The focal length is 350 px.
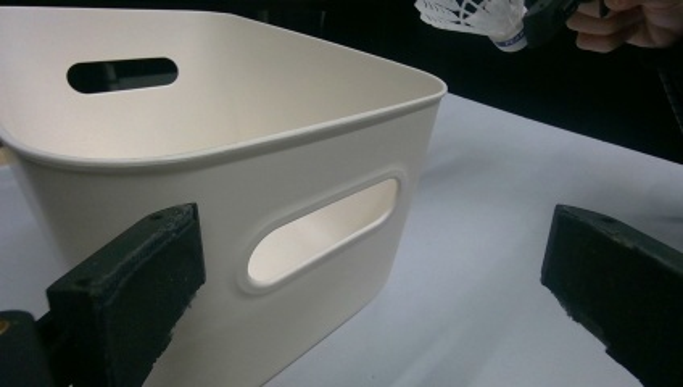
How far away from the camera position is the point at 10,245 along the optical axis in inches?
10.16

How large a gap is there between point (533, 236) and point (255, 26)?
31.9 centimetres

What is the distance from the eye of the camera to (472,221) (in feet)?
1.14

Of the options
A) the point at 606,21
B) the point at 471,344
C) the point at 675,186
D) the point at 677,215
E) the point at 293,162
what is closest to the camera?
the point at 293,162

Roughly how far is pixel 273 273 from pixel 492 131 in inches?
17.81

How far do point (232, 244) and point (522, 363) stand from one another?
203 mm

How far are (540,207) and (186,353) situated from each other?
0.38 metres

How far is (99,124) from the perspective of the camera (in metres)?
0.29

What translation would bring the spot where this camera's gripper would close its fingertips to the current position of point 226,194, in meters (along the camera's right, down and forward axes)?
(-0.045, -0.007, -0.006)

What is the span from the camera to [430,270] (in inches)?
11.10

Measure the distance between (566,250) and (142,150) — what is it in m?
0.34

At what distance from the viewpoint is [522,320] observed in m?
0.25

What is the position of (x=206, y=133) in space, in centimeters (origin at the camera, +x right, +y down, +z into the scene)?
(-13.6, -6.1, 35.2)

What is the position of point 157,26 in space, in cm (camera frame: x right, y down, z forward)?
(-15.8, -14.3, 29.7)

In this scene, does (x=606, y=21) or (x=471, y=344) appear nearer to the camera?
(x=471, y=344)

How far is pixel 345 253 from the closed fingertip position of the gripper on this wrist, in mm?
68

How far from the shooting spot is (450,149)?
1.597 ft

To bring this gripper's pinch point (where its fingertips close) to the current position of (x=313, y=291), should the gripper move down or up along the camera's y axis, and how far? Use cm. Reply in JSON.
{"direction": "down", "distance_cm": 4.1}

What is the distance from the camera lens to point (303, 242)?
290mm

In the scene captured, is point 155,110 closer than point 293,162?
No

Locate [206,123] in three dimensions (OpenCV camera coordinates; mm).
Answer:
(-134, -70, 347)

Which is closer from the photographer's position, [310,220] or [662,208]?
[310,220]

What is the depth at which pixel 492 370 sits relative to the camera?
0.702 feet

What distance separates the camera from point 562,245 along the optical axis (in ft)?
0.26

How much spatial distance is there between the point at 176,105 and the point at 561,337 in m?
0.37

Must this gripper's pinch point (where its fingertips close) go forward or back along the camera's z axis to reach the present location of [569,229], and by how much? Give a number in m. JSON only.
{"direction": "back", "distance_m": 0.038}

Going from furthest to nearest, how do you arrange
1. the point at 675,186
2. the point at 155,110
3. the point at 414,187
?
1. the point at 675,186
2. the point at 155,110
3. the point at 414,187
